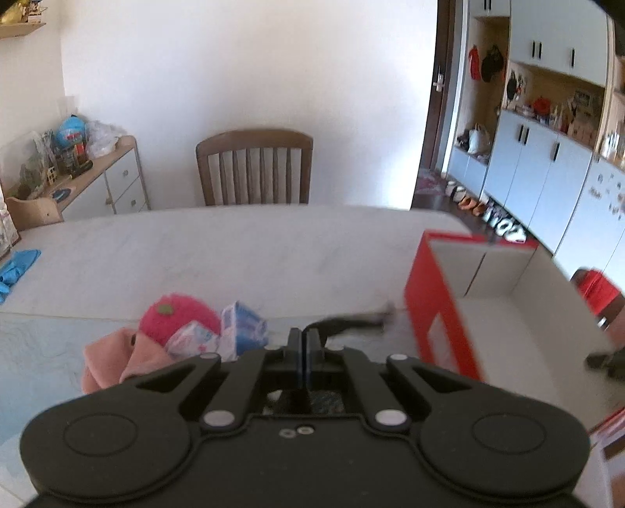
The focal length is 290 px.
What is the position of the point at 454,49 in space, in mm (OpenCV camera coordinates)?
(1363, -2034, 1894)

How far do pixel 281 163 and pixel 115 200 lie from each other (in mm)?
631

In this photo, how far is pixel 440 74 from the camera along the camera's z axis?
2123 mm

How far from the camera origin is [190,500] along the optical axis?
0.113ft

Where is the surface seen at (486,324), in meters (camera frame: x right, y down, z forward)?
(0.240, 0.079, 0.334)

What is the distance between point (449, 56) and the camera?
1978mm

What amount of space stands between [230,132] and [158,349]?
0.939 m

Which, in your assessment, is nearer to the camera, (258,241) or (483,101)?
(258,241)

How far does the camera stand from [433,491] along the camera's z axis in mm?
37

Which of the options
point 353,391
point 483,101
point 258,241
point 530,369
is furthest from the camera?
point 483,101

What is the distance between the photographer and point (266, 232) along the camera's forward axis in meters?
0.488

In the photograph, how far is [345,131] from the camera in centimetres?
106.8

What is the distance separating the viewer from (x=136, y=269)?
40.2cm

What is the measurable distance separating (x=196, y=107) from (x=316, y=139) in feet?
1.635

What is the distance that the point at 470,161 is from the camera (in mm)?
2237

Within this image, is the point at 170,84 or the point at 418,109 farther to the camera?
the point at 418,109

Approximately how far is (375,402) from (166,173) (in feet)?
4.153

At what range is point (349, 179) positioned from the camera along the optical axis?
3.942ft

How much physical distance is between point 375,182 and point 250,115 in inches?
23.75

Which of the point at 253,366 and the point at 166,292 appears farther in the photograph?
the point at 166,292

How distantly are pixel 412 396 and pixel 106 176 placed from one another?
1.041m

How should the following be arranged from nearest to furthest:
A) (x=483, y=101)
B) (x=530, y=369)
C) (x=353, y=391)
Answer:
(x=353, y=391) → (x=530, y=369) → (x=483, y=101)

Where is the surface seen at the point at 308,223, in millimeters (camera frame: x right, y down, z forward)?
(-1, -75, 513)
